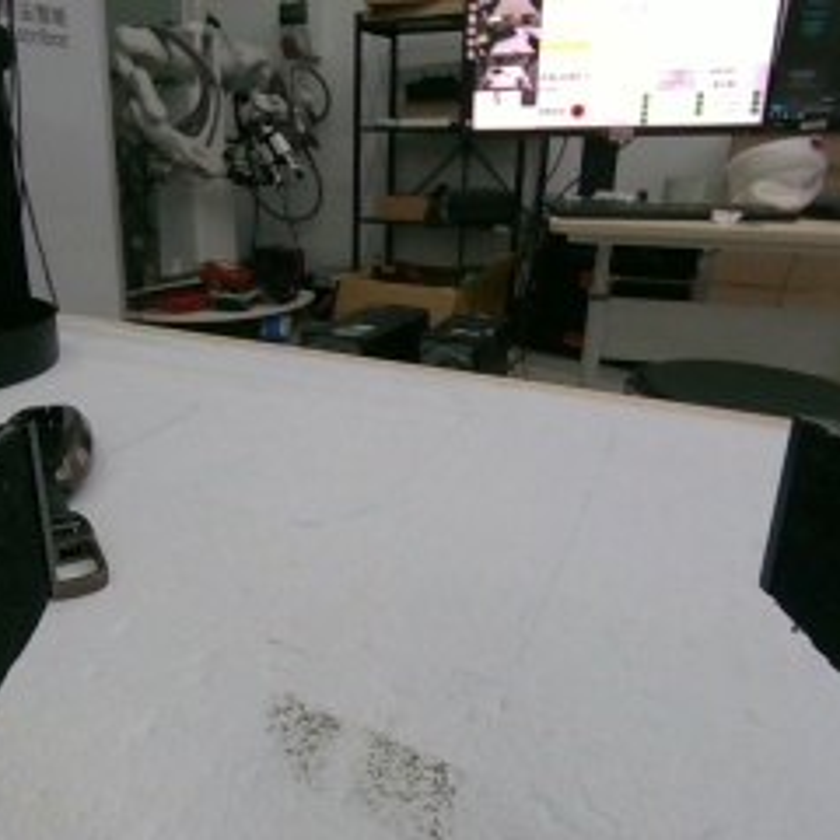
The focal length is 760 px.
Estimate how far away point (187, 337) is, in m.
0.54
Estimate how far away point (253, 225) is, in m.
3.68
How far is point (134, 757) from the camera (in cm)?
17.4
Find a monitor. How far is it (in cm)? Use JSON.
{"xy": [579, 64], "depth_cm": 156.9}
